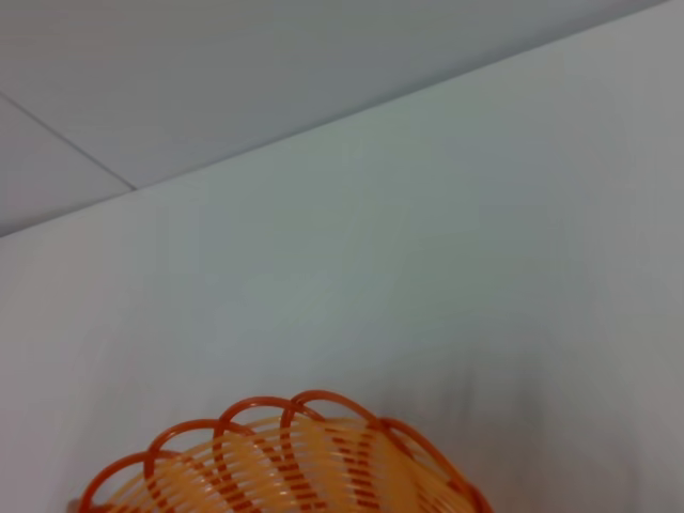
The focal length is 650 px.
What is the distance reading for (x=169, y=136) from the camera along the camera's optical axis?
45.1 cm

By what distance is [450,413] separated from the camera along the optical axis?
25.8cm

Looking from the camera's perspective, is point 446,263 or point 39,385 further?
point 39,385

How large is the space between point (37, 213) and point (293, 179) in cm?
31.6

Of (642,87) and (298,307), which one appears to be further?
(298,307)

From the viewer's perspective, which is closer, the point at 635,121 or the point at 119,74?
the point at 635,121

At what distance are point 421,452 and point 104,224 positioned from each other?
37.0 centimetres

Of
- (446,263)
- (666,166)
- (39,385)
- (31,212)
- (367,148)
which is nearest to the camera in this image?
(666,166)

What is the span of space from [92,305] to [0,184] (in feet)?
0.569

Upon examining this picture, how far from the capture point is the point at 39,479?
40.1cm

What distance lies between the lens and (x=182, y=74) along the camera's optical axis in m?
0.392

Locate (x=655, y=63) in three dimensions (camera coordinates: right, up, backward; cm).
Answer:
(13.3, 8.4, -28.3)

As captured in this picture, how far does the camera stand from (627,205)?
0.257m

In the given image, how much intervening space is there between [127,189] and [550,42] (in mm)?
348

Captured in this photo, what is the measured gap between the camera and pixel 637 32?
0.298 meters

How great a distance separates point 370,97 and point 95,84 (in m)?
0.178

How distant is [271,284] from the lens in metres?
0.363

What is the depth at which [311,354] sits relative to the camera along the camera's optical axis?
318 millimetres

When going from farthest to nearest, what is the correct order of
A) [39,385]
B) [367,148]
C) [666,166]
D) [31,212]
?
[31,212]
[39,385]
[367,148]
[666,166]

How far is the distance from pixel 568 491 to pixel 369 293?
131 millimetres

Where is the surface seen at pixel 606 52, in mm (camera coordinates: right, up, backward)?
(119, 95, -303)

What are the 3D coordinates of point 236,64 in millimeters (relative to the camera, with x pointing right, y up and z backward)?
(-65, 112, -377)

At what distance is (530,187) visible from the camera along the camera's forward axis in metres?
0.290
